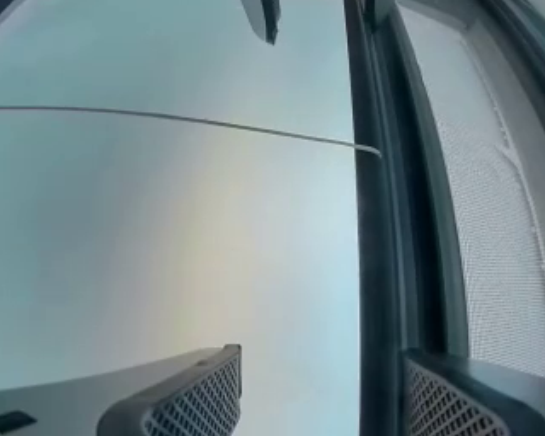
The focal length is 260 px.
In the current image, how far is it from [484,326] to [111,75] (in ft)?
1.267

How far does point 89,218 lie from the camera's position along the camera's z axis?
0.515 feet

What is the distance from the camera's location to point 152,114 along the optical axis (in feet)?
0.620

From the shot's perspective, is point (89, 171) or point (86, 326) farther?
point (89, 171)

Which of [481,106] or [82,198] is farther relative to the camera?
[481,106]

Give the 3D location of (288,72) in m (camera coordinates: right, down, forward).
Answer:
(0.012, -0.136, 0.224)

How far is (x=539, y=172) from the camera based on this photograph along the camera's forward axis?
0.195 metres

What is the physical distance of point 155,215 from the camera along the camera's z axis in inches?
6.44

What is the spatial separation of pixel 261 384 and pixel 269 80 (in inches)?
9.19

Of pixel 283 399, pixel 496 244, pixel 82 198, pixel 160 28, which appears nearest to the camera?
pixel 283 399

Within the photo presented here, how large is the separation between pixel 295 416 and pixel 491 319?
0.179 meters

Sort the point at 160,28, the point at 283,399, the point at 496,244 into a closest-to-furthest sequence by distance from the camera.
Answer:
1. the point at 283,399
2. the point at 496,244
3. the point at 160,28

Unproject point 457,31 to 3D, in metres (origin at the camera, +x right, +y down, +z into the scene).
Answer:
(0.311, -0.338, 0.326)

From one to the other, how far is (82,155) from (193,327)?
0.480 feet

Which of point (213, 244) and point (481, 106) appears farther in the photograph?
point (481, 106)

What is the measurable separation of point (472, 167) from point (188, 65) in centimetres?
29.6

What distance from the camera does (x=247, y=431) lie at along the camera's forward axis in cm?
12.4

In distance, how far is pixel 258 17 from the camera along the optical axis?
161 mm

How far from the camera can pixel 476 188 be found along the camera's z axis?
0.209m

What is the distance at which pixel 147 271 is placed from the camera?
15.1 cm

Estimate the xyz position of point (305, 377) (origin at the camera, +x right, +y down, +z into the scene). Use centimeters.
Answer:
(1.8, 9.6, 13.9)

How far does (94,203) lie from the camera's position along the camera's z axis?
0.528 feet

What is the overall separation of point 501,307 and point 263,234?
218 mm
